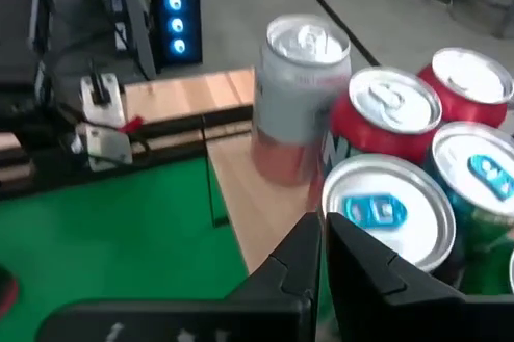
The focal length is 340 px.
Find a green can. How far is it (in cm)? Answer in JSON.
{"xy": [484, 168], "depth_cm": 14.8}
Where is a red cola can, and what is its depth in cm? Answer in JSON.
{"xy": [470, 81], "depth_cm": 21.0}
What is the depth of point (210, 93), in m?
0.570
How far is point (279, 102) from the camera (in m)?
0.220
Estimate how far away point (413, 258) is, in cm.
11.9
